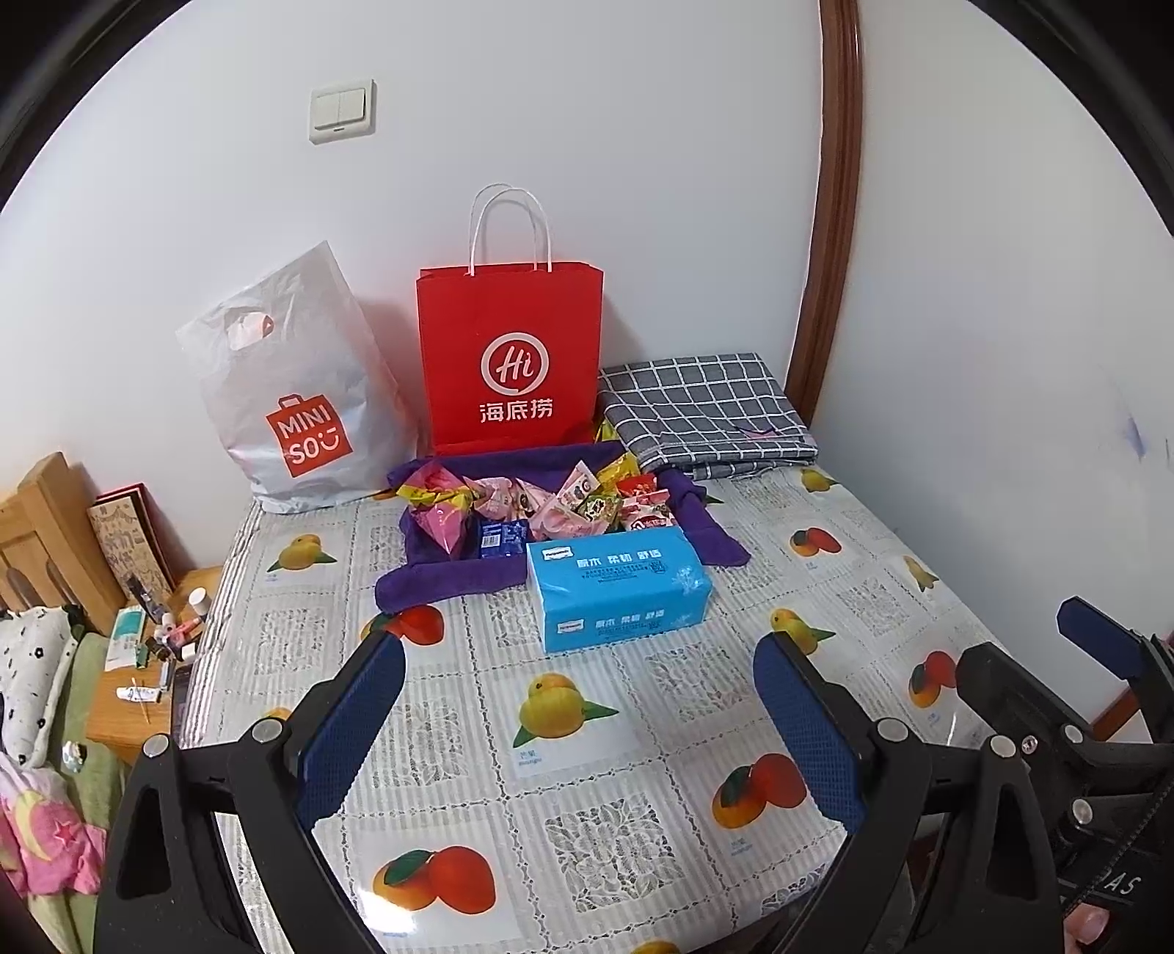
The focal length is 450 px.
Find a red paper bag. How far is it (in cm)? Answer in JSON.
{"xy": [507, 336], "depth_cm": 51.5}
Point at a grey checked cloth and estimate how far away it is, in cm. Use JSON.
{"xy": [711, 415], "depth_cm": 68.3}
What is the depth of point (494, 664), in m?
0.37
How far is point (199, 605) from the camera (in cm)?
50.0
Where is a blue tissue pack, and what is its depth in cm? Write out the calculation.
Position in the image: (629, 584)
Edge pixels: (533, 599), (706, 574)
Apparent size = √((706 - 533)² + (599 - 574)²) = 175 px
Real size ≈ 15.5 cm
Distance from the camera = focal length · real size / apparent size = 450 · 15.5 / 175 = 39.9 cm
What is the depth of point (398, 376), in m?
0.61
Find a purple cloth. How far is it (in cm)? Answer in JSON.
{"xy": [430, 577], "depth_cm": 41.3}
